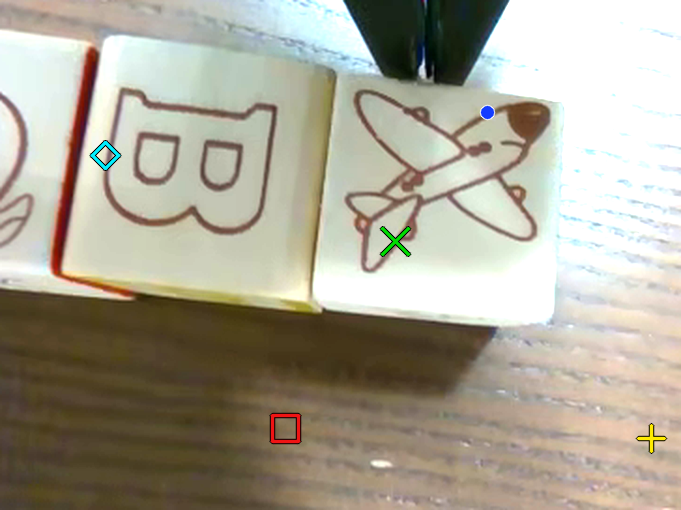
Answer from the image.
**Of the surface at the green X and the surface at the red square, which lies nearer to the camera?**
The surface at the green X

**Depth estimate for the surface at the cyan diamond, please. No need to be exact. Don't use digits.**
Eight centimetres

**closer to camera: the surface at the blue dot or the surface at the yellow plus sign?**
The surface at the blue dot

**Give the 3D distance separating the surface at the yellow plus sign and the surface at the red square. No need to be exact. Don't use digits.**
Six centimetres

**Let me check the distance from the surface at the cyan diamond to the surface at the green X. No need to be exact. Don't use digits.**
Four centimetres

